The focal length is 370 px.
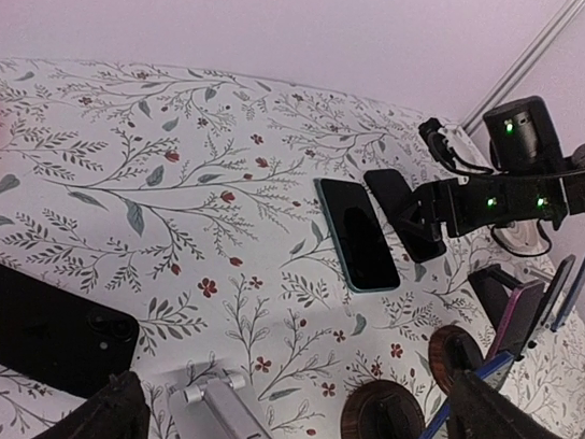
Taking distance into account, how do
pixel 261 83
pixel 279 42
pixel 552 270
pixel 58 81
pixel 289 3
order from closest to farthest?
pixel 58 81 → pixel 289 3 → pixel 279 42 → pixel 261 83 → pixel 552 270

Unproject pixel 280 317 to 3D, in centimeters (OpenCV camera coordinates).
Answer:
(-1.1, 8.7, 31.6)

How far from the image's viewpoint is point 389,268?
0.404 meters

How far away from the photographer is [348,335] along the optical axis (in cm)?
33.5

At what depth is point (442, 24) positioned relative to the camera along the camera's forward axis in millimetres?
555

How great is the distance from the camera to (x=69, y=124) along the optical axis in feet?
1.080

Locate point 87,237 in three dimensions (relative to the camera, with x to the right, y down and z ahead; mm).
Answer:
(-172, 16, 276)

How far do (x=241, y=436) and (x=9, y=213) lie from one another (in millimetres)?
256

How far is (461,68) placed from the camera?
2.208ft

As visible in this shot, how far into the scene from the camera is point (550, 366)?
0.446 meters

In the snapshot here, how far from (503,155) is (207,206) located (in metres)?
0.301

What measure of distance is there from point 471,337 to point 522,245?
0.939 ft

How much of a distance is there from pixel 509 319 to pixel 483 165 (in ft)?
1.837

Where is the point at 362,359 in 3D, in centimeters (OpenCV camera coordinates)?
(6.6, 13.3, 32.6)

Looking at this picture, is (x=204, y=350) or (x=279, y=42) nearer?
(x=204, y=350)

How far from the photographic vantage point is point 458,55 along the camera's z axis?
2.091 feet

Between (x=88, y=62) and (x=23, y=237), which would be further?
(x=88, y=62)

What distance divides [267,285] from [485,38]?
0.661 metres

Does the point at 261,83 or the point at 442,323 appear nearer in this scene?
the point at 442,323

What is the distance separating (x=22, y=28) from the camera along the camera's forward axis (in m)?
0.317

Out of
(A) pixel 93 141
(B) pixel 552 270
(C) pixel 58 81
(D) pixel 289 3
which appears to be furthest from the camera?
(B) pixel 552 270

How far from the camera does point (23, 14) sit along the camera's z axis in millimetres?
305

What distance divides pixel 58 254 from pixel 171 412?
0.499 ft
